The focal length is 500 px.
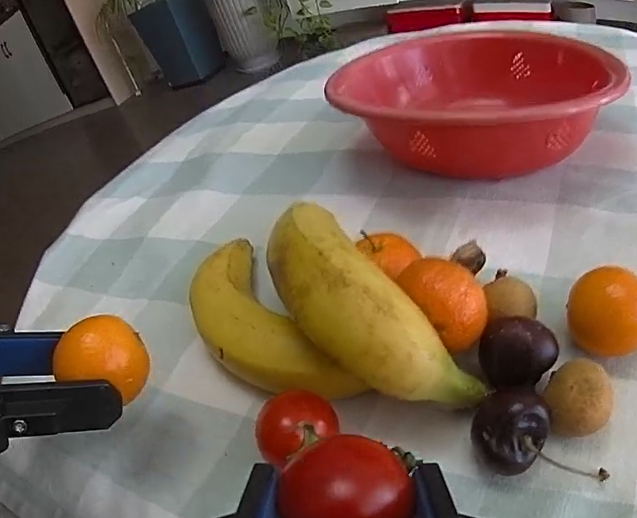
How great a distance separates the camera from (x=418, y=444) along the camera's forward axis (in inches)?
6.71

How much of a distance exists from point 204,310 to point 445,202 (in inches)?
5.85

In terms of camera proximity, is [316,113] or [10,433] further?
[316,113]

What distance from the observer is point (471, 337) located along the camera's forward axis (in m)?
0.170

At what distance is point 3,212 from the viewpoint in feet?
7.704

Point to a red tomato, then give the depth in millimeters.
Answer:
(346, 497), 95 millimeters

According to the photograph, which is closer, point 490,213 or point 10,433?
point 10,433

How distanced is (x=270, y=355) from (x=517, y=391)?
0.317 ft

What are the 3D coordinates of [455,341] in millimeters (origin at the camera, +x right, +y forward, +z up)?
(49, 169, -28)

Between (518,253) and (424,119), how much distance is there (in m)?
0.081

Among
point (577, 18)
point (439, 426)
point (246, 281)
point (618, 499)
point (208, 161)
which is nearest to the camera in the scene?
point (618, 499)

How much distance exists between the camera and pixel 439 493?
9.1 cm

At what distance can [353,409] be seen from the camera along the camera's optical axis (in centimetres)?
19.2

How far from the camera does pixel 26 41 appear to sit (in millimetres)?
2888

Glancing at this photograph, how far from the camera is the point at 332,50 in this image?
2062 millimetres

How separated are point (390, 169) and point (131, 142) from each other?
218.5 centimetres

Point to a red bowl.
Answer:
(342, 91)

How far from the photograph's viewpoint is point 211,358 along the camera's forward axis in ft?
0.779

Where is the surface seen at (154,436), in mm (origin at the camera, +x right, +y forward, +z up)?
(-77, 209, -79)
